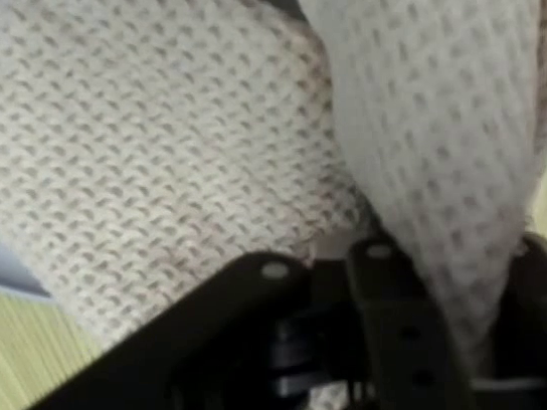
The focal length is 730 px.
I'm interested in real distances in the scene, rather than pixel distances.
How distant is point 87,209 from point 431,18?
0.281 ft

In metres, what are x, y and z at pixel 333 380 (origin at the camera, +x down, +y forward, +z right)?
(0.030, 0.128, 0.010)

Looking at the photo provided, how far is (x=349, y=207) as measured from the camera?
0.527 ft

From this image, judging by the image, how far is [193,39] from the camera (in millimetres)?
157

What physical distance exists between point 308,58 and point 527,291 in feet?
0.220

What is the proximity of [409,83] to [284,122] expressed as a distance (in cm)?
3.9

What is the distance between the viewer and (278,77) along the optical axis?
0.156 meters

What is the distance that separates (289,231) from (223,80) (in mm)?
36

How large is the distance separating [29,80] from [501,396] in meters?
0.116

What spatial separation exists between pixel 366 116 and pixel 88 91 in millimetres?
63

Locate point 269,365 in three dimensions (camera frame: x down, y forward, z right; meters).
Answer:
(0.025, 0.120, -0.001)

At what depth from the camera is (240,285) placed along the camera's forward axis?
0.387 feet

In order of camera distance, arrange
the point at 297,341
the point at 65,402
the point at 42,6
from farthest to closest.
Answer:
the point at 42,6, the point at 297,341, the point at 65,402

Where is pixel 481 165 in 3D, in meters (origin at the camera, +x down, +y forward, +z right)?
(-0.007, 0.123, 0.035)

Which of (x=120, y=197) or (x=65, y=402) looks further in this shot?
(x=120, y=197)

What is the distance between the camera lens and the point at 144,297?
0.165 meters

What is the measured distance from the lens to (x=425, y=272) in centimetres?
12.7

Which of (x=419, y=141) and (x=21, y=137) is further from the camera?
(x=21, y=137)

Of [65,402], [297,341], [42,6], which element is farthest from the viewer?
[42,6]

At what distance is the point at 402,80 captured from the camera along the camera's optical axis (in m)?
0.126

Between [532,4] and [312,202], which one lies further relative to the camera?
[312,202]

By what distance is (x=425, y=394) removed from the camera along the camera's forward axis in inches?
3.39

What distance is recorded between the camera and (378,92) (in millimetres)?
130
